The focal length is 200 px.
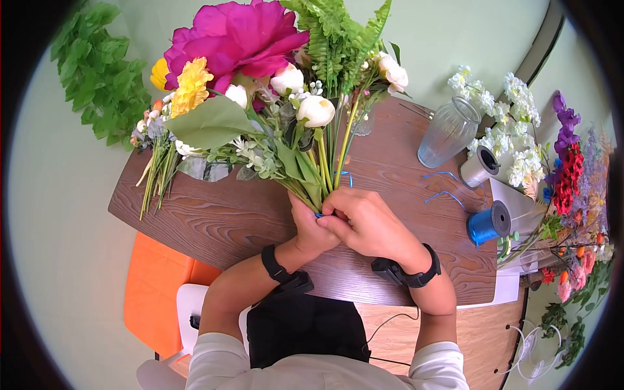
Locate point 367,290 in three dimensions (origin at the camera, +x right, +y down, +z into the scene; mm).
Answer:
(96, 177, 343)

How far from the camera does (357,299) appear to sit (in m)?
0.339

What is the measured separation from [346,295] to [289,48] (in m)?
0.383

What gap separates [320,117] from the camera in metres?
0.136

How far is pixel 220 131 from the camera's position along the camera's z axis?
0.129 m

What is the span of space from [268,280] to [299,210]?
130 mm

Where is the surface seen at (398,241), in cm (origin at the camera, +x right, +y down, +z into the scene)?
(9.6, 5.2, 21.6)

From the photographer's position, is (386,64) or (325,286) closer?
(386,64)

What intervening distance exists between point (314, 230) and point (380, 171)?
0.827ft

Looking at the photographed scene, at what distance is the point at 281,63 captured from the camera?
0.457ft

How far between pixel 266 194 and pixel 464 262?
49.3cm

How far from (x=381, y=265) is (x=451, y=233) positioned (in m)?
0.247

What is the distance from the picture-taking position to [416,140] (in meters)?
0.496

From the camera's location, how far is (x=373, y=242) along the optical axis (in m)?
0.217

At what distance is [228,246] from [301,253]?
0.548ft

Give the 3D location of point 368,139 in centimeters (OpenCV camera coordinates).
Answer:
(13.2, -14.6, 48.4)

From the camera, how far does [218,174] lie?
21.0 cm

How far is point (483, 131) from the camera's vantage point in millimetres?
446

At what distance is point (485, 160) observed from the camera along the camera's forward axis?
37.1 cm
